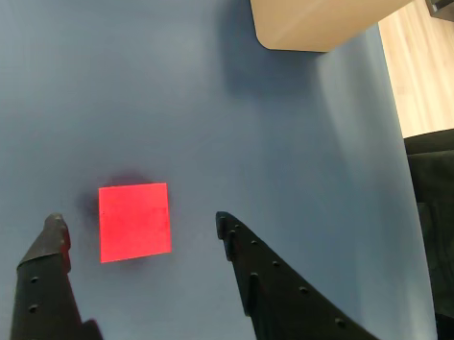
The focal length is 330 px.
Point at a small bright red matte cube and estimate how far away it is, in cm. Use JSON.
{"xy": [139, 233], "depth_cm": 17.2}
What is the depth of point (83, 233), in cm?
18.7
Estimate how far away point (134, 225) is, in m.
0.172
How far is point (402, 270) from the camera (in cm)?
25.8
